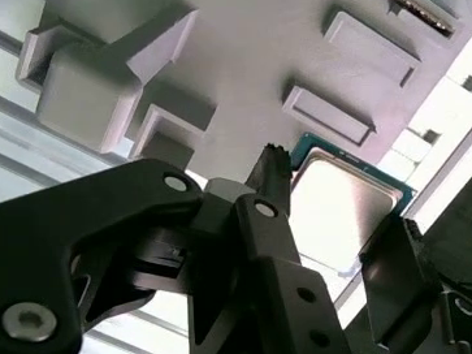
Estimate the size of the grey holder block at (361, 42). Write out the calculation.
Physical size: about 5.5 cm
Edge pixels: (330, 23), (411, 74)
Size in pixels = sqrt((411 - 330)^2 + (74 - 23)^2) = 96 px
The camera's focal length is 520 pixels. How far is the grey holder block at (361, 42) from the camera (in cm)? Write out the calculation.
Distance from the camera = focal length * physical size / size in pixels = 520 * 5.5 / 96 = 29.8 cm
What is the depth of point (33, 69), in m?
0.276
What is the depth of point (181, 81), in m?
0.310
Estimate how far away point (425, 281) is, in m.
0.129
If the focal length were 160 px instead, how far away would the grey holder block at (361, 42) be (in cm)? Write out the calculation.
Distance from the camera = focal length * physical size / size in pixels = 160 * 5.5 / 96 = 9.2 cm
